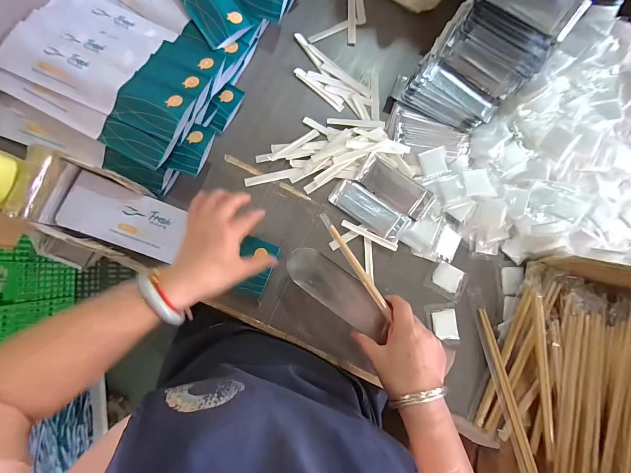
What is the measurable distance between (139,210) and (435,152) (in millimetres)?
441

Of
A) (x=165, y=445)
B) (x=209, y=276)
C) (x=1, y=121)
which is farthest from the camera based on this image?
(x=1, y=121)

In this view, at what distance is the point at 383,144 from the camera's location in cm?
45.1

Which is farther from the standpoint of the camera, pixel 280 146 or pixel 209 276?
pixel 280 146

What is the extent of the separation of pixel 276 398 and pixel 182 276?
159mm

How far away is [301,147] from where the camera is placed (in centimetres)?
46.0

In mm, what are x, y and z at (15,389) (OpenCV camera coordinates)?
(-230, 117, 228)

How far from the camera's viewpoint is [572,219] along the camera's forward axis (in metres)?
0.417

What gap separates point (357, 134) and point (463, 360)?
0.379 m

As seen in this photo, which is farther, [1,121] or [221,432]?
[1,121]

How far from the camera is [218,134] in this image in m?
0.453

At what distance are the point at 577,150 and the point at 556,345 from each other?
0.281 meters

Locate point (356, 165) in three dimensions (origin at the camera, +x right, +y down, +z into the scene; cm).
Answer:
(6.3, -10.9, 45.7)

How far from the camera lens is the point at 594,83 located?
0.427 meters

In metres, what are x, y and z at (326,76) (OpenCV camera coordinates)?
(0.018, -0.255, 0.476)

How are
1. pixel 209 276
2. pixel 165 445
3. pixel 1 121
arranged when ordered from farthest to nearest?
pixel 1 121, pixel 209 276, pixel 165 445

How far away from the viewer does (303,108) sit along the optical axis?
0.469 meters

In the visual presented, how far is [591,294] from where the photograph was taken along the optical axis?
0.411 metres

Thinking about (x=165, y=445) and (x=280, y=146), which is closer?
(x=165, y=445)

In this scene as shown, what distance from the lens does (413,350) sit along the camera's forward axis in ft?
1.059

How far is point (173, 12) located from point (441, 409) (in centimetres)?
62.9

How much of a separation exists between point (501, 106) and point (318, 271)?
38.2cm

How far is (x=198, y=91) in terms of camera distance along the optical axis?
0.402 meters
